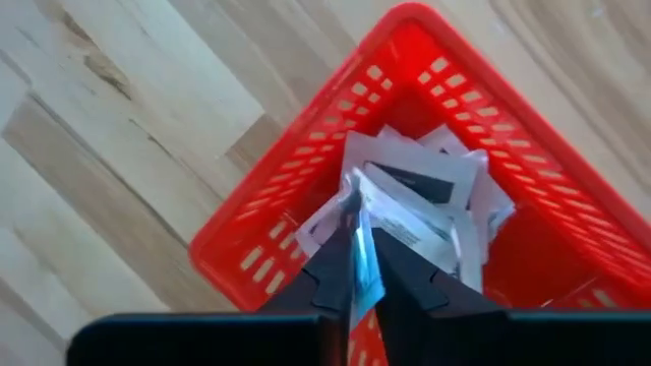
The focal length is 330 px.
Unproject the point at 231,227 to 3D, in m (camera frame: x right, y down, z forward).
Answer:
(-0.037, 0.016, 0.121)

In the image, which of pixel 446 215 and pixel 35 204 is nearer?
pixel 446 215

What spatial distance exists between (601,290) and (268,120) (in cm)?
16.9

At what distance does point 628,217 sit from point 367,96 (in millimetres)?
86

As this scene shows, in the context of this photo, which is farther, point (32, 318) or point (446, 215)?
point (32, 318)

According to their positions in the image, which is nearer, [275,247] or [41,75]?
[275,247]

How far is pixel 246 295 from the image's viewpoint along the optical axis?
0.404ft

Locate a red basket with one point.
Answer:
[296, 218]

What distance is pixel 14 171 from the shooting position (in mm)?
200

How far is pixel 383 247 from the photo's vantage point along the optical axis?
88mm

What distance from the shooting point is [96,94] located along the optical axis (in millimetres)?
176

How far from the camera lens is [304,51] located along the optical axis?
0.494 ft

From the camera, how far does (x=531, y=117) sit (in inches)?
3.46

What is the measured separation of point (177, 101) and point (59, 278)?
15.3 cm

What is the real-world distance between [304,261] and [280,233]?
0.018 metres

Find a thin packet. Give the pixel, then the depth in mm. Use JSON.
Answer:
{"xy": [363, 266], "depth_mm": 90}

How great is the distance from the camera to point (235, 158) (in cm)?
17.0

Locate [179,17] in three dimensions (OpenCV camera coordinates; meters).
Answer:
(-0.073, -0.080, 0.157)

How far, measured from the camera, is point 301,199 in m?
0.165
